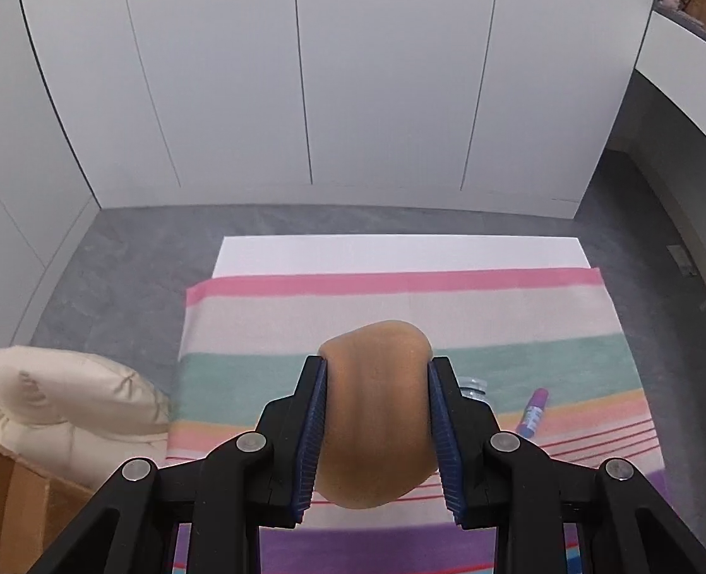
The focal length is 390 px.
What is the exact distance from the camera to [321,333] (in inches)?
17.69

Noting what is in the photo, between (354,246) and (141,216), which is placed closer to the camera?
(354,246)

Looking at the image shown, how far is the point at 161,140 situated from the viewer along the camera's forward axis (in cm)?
105.8

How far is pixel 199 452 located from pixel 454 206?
3.547 ft

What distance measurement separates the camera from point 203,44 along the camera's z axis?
812mm

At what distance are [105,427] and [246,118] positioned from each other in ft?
2.921

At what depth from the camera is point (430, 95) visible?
2.987 ft

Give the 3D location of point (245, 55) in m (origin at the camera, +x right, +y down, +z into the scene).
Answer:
(-0.284, -0.588, 0.842)

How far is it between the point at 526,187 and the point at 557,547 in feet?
4.090

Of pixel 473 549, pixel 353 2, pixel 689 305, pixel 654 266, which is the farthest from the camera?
pixel 654 266

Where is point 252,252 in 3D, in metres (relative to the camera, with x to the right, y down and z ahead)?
(-0.140, -0.047, 0.528)

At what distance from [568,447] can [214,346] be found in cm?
42.0

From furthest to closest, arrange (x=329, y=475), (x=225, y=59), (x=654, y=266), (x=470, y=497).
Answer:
1. (x=654, y=266)
2. (x=225, y=59)
3. (x=329, y=475)
4. (x=470, y=497)

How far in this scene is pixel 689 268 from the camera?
1.053m

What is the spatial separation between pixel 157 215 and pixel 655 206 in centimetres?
199.5

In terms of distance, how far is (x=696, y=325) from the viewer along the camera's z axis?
909mm

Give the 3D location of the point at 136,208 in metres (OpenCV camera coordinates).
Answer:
(-0.827, -0.286, 1.290)

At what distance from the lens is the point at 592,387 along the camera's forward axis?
0.389 metres

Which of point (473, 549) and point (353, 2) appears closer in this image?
point (473, 549)

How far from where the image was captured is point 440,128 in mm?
989

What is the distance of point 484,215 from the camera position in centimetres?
121.5

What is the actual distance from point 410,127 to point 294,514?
1.061 m
